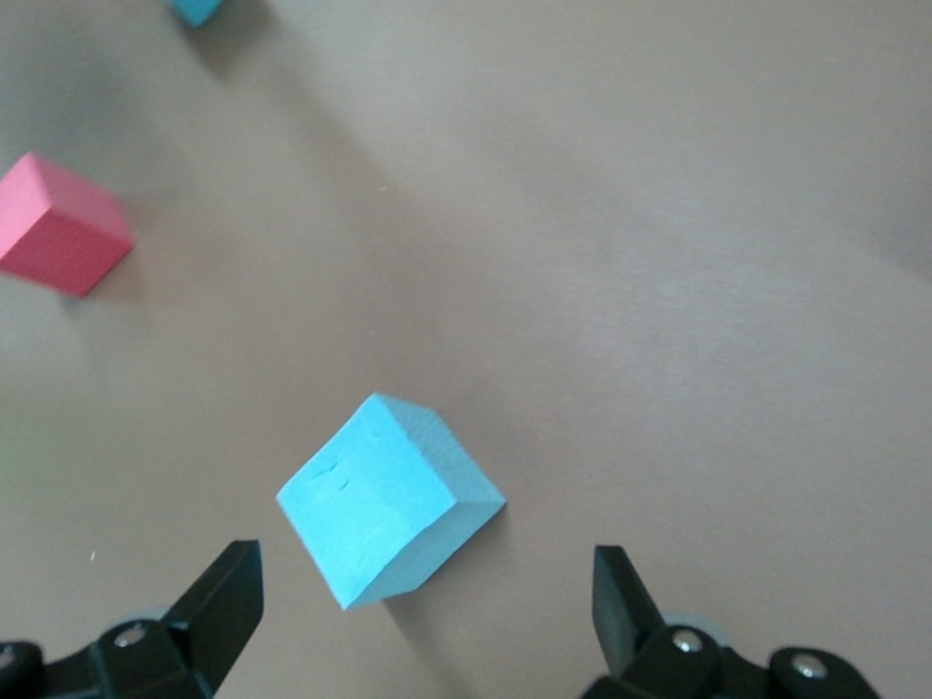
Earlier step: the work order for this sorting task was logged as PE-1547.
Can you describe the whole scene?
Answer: A plain grey-beige surface fills the view, with soft shadows across it. A light blue cube sits near the lower middle, a pink one is at the left edge, and a bit of another blue object shows at the top. Two black gripper fingers with metal screws reach in from the bottom corners.
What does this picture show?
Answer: A robot gripper's two black fingers are open near a light blue foam-like cube on a plain greyish surface, with a pink cube and part of another blue object farther off.
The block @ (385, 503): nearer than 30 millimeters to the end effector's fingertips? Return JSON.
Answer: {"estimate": false}
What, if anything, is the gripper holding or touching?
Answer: Nothing.
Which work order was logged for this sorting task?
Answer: The work order logged was PE-1547.
